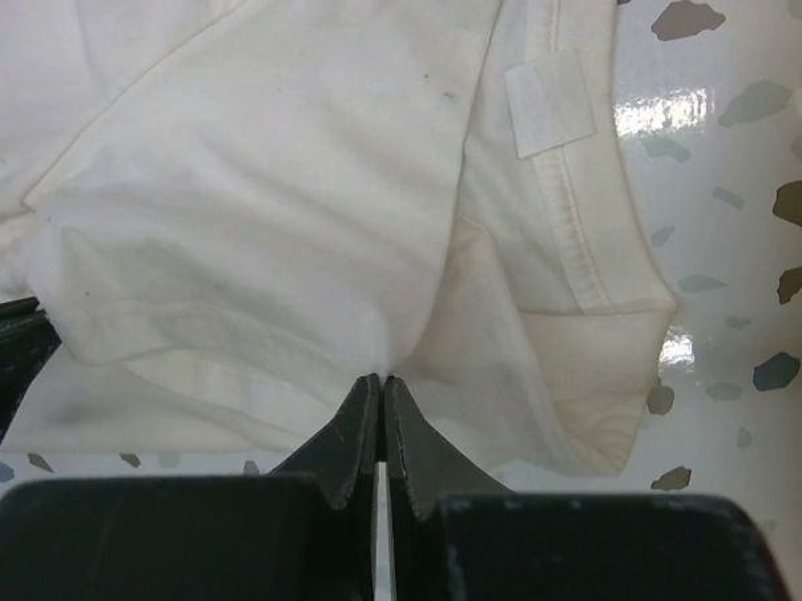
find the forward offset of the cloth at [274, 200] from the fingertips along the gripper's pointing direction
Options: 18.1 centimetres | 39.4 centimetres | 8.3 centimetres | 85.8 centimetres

8.3 centimetres

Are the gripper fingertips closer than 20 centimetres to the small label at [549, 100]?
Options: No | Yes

Yes

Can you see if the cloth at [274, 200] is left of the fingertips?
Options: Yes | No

Yes

